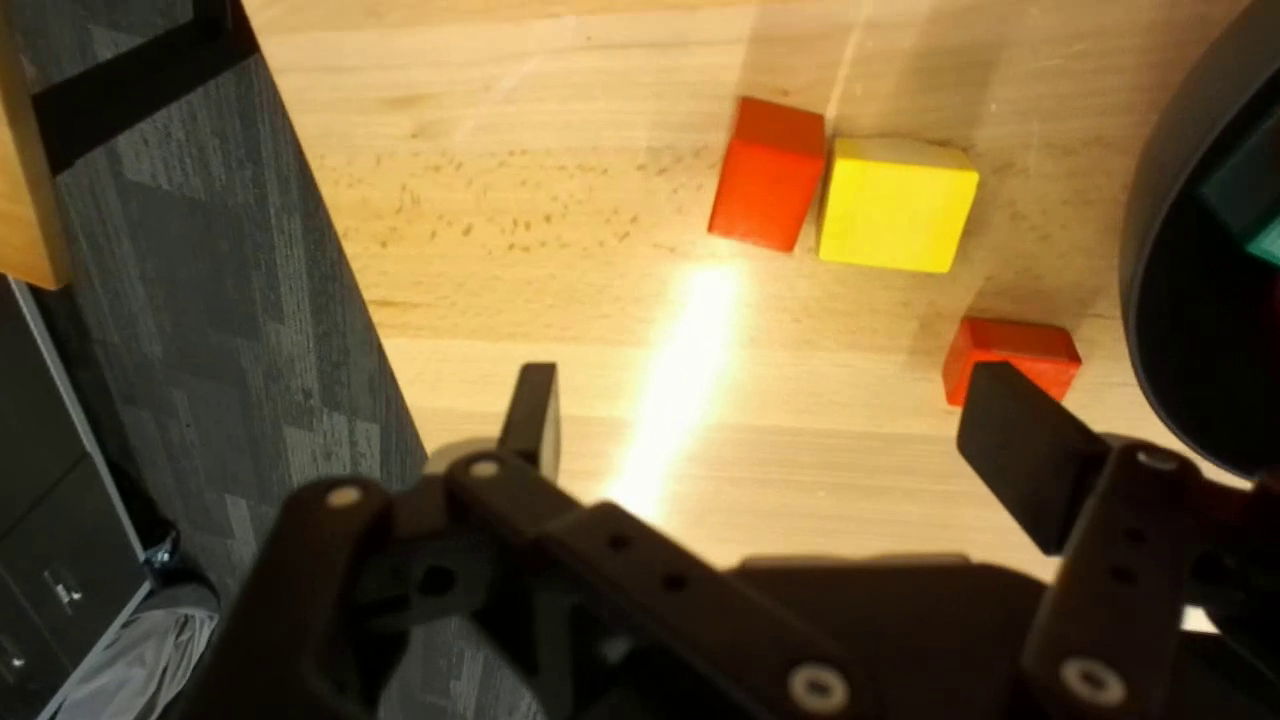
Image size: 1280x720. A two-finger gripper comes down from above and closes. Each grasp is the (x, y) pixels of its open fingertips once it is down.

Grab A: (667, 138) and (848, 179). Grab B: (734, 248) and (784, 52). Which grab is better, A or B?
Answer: B

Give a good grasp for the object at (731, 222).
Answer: [[730, 249], [801, 50]]

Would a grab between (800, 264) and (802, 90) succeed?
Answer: No

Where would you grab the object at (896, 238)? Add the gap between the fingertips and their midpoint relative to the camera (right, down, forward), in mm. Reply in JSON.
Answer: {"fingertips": [[887, 271], [890, 65]], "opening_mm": 69, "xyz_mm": [77, -58, 231]}

